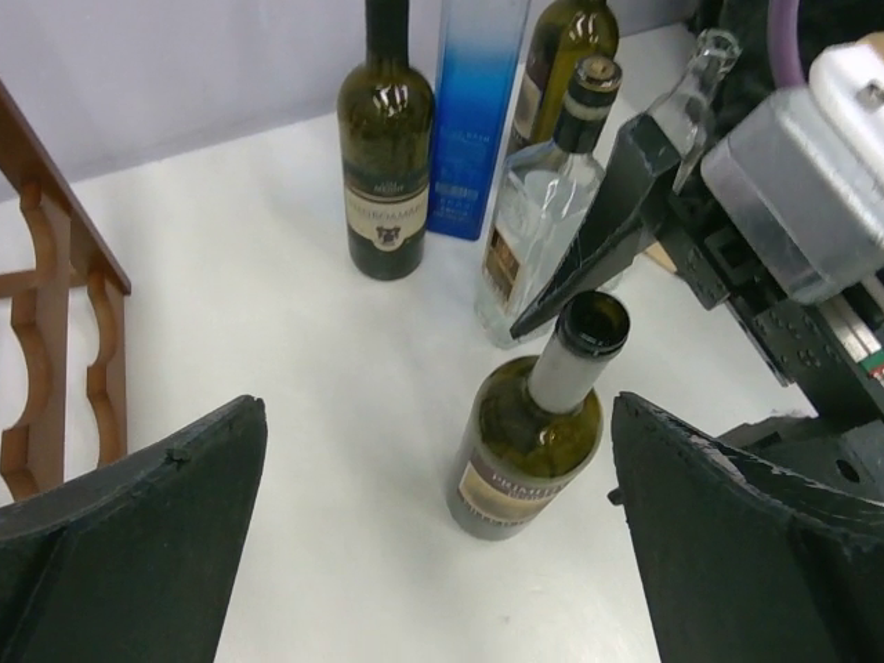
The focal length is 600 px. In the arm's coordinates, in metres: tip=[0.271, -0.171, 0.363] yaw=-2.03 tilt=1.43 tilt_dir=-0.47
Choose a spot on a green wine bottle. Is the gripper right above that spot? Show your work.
Green wine bottle: at (575, 33)
Where the gripper would land: (405, 600)
Error right in the picture ≈ 0.125 m
Error up in the picture ≈ 0.403 m
Picture right, in the arm's axes = (cos(yaw), sin(yaw)) = (cos(-2.03), sin(-2.03)) = (-0.443, -0.896)
Picture up, in the arm's axes = (-sin(yaw), cos(yaw)) = (0.896, -0.443)
Move = error right * picture right + error up * picture up = 0.125 * (-0.443, -0.896) + 0.403 * (0.896, -0.443) = (0.306, -0.291) m
New position = tip + move = (0.271, -0.171) + (0.306, -0.291) = (0.577, -0.462) m
Distance to move = sqrt(0.306^2 + (-0.291)^2) = 0.422 m
Lined up (within 0.02 m)? 0.422 >= 0.02, so no
